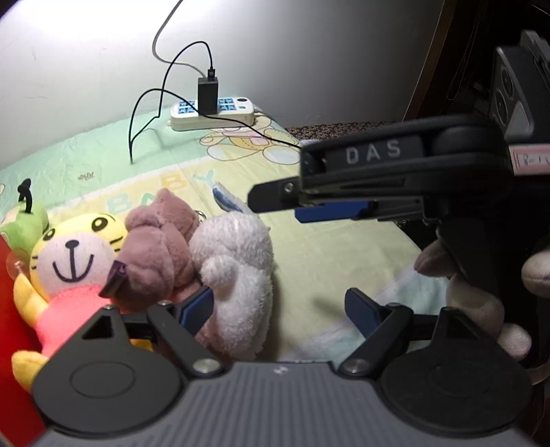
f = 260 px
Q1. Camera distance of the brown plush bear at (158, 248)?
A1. Approx. 15.0 centimetres.

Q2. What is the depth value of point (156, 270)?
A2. Approx. 13.3 centimetres.

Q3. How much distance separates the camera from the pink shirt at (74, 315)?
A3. Approx. 12.6 centimetres.

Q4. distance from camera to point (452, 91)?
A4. Approx. 104.1 centimetres.

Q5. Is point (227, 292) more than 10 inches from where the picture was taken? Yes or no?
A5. No.

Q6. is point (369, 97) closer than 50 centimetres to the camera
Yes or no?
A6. No.

